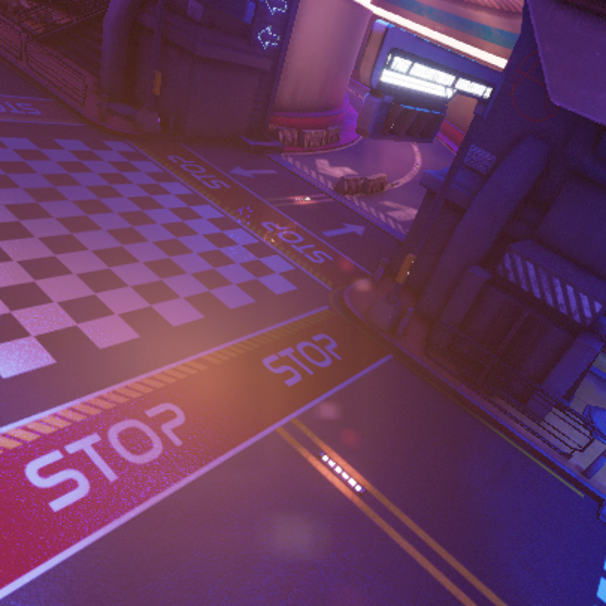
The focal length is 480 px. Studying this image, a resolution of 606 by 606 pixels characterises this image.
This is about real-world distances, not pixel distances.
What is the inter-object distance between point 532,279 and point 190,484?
10.0 meters

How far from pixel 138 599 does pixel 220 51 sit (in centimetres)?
2158

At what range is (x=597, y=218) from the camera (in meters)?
11.5

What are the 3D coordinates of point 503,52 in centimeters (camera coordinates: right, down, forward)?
(1864, -2280, 4423)

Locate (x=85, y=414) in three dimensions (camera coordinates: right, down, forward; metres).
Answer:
(-3.96, 2.10, 9.10)

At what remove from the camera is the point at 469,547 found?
882cm

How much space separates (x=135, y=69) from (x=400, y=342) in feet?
63.7

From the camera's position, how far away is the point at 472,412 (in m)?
12.5

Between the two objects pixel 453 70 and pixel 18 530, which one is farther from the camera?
pixel 453 70

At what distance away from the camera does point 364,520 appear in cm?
872

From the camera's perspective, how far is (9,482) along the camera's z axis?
765cm

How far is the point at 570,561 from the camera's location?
9.16m

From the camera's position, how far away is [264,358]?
11904 millimetres

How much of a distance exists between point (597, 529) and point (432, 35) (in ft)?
192

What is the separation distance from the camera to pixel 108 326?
37.1ft

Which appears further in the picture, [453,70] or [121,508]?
[453,70]

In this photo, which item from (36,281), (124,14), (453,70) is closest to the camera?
(453,70)

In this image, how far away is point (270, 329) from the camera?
13028 mm

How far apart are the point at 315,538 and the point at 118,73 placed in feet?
75.9

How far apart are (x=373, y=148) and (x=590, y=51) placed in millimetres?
27823

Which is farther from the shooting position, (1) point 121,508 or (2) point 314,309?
(2) point 314,309

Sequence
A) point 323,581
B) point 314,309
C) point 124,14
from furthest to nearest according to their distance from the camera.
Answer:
point 124,14
point 314,309
point 323,581

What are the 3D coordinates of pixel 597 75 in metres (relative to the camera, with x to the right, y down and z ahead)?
(5.42, -4.13, 8.60)
